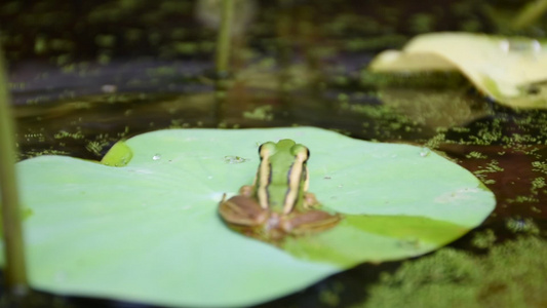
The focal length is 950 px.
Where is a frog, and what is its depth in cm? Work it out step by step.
Position in the image: (278, 197)
Opposite edges: (249, 235), (309, 151)
Span in the image = √((309 - 249)² + (235 - 151)²) = 103 px
Physical span ≈ 3.7 cm
Depth = focal length · physical span / span in the image = 950 · 3.7 / 103 = 34.1 cm
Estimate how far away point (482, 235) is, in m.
0.35
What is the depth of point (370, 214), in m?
0.35
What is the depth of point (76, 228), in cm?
33.3
